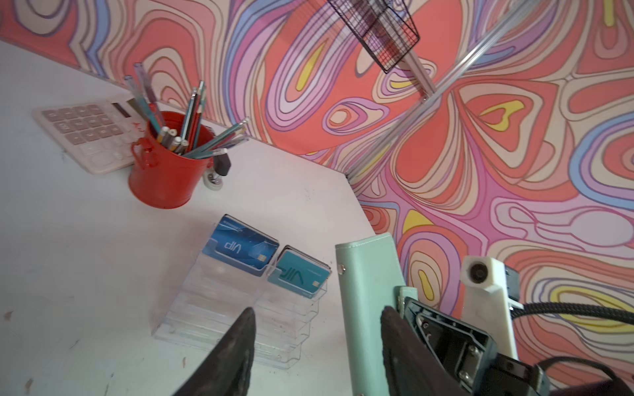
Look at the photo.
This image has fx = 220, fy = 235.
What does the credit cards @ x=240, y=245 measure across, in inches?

2.2 inches.

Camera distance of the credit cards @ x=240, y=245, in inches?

12.1 inches.

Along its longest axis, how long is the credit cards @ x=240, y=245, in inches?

3.5 inches.

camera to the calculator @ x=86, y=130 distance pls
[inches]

13.3 inches.

